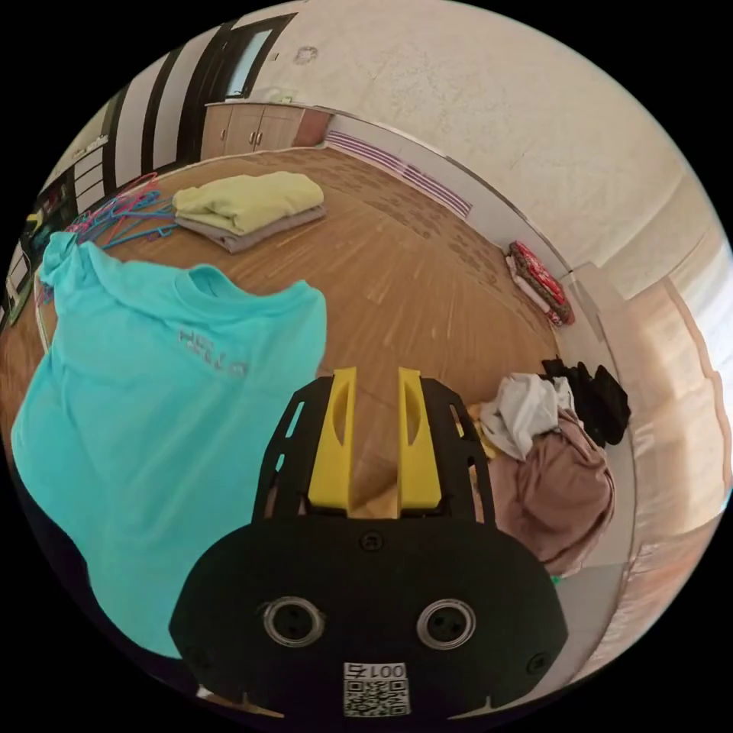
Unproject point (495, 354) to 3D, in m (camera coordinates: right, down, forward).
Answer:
(0.361, -0.051, 0.547)

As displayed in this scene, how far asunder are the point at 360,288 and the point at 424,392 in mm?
375

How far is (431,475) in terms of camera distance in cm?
6.5

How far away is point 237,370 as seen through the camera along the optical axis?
0.763 ft

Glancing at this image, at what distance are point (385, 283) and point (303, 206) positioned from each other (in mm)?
270

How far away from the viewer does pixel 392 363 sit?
36.6cm

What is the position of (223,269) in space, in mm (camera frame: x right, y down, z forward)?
(-254, -180, 301)

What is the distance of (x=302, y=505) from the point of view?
57 mm

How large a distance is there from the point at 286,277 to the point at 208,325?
0.174 metres

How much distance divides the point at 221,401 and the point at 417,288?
0.486 metres

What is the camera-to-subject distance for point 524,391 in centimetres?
30.5

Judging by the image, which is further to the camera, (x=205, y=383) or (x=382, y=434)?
(x=382, y=434)

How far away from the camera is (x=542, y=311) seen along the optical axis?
1049 millimetres

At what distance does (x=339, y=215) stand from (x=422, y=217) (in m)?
0.531

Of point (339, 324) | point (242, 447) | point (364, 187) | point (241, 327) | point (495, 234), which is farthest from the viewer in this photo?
point (495, 234)

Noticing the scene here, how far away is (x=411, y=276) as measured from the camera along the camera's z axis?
531mm

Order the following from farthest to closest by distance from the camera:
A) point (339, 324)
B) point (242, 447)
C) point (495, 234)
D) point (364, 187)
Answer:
point (495, 234) > point (364, 187) > point (339, 324) > point (242, 447)

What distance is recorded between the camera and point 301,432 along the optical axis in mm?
79

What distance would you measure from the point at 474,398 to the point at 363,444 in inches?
10.79

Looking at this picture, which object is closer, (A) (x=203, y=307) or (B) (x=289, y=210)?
(A) (x=203, y=307)

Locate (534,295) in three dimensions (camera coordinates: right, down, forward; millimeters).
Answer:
(1002, -464, 1023)

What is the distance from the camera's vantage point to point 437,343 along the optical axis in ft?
1.457

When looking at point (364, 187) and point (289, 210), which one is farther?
point (364, 187)
